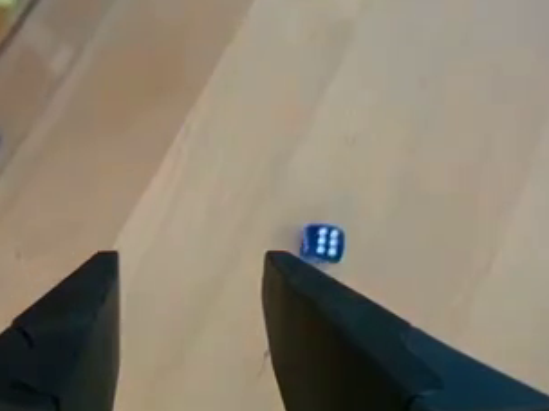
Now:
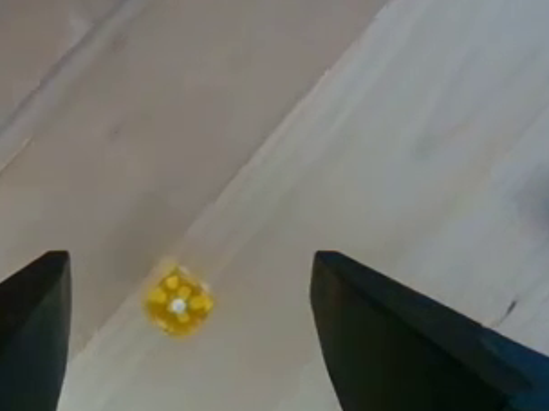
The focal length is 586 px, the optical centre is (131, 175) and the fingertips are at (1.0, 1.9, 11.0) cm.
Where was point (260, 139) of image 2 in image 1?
[107, 243]
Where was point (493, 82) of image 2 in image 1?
[241, 179]
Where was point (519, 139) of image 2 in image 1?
[262, 209]
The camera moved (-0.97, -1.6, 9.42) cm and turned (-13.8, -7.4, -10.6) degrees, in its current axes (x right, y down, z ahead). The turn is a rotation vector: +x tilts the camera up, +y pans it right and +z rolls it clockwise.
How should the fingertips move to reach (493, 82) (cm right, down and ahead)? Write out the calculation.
In image 1: (241, 179)
Lens distortion: small
With the camera's turn undone = (241, 179) rotated by (13.8, 7.4, 10.6) degrees = (336, 63)
Parallax in x = 336 - 493 = -157 px
Pixels from centre = 336 - 131 = 205 px
Depth = (focal length * move right - pixels from centre * move ahead) / parallax = (586 * (-0.97) - 205 * 9.42) / (-157) = (-568.42 - 1931.1) / (-157) = -2499.52 / (-157) = 15.9 cm
Right of the camera = (x - centre x) * depth / focal length = (493 - 131) * 15.9 / 586 = 9.8 cm
Down from the camera = (y - centre y) * depth / focal length = (82 - 175) * 15.9 / 586 = -2.5 cm
From the fingertips = (right, down, depth) - fingertips = (9.8, -2.5, 15.9) - (1.0, 1.9, 11.0) = (8.8, -4.4, 4.9) cm
If I closed now, would that point be between the fingertips? no
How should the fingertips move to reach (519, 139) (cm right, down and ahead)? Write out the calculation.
In image 1: (262, 209)
Lens distortion: small
With the camera's turn undone = (262, 209) rotated by (13.8, 7.4, 10.6) degrees = (350, 98)
Parallax in x = 350 - 519 = -169 px
Pixels from centre = 350 - 131 = 219 px
Depth = (focal length * move right - pixels from centre * move ahead) / parallax = (586 * (-0.97) - 219 * 9.42) / (-169) = (-568.42 - 2062.98) / (-169) = -2631.4 / (-169) = 15.6 cm
Right of the camera = (x - centre x) * depth / focal length = (519 - 131) * 15.6 / 586 = 10.3 cm
Down from the camera = (y - centre y) * depth / focal length = (139 - 175) * 15.6 / 586 = -1.0 cm
From the fingertips = (right, down, depth) - fingertips = (10.3, -1.0, 15.6) - (1.0, 1.9, 11.0) = (9.3, -2.9, 4.6) cm
If I closed now, would that point be between the fingertips? no
